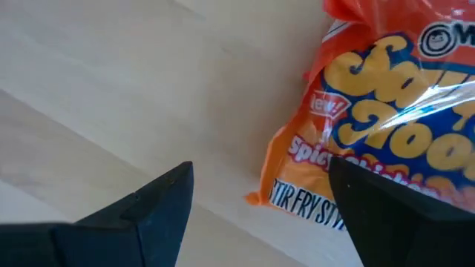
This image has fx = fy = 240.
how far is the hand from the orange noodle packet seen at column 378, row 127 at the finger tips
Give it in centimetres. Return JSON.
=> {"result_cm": 5.3}
